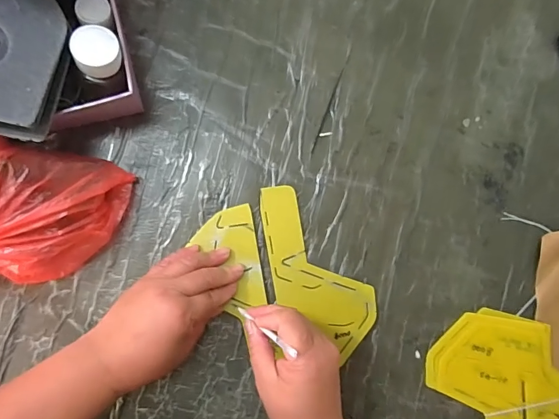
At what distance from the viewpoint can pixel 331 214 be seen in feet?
1.363

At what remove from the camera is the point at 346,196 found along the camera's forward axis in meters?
0.419

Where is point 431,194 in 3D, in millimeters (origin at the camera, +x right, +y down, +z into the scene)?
(162, -14, 431)

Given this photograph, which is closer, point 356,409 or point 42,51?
point 42,51

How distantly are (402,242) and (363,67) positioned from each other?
18.8 centimetres

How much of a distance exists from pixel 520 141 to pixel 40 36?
0.468 meters

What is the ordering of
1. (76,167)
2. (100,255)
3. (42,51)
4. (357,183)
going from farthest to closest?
(357,183)
(100,255)
(76,167)
(42,51)

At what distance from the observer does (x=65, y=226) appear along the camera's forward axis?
347 mm

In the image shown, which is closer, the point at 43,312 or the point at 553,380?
the point at 43,312

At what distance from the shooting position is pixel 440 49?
43.5cm

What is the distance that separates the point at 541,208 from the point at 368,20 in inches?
10.81

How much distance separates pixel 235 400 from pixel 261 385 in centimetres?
8.7

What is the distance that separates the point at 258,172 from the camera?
16.04 inches

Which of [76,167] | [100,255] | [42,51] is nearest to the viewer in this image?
[42,51]

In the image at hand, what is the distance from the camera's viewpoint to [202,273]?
0.351 metres

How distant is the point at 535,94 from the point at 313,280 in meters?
0.312

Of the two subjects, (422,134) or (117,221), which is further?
(422,134)

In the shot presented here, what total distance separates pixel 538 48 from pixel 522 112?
0.224 ft

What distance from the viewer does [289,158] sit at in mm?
414

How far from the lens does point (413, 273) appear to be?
42.6cm

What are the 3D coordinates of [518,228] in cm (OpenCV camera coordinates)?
(26.0, 2.3, 43.9)

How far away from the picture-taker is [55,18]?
0.313 metres

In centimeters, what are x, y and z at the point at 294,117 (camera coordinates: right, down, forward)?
(1.5, -9.3, 41.5)
